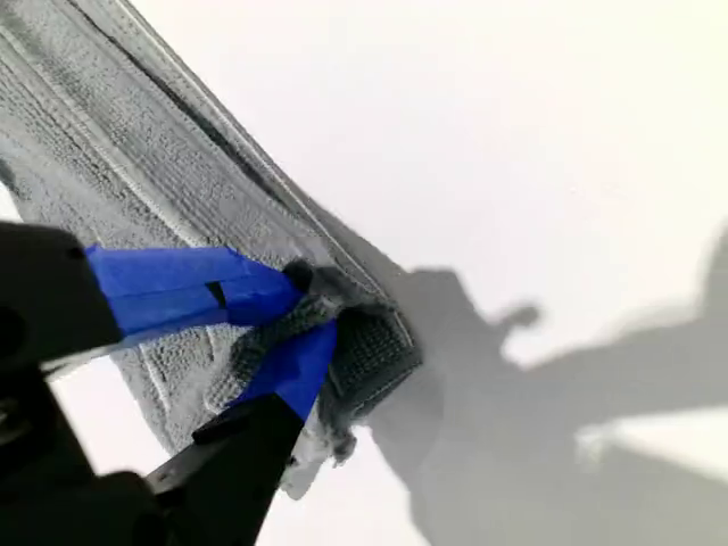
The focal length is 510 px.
The distance between the camera and the towel at <104, 126> comes out to 17.5 centimetres.
In camera coordinates, the surface at <440, 369> has a depth of 14.8 centimetres.
Between the towel at <104, 126> and the surface at <704, 418>, the distance is 19.5 centimetres.
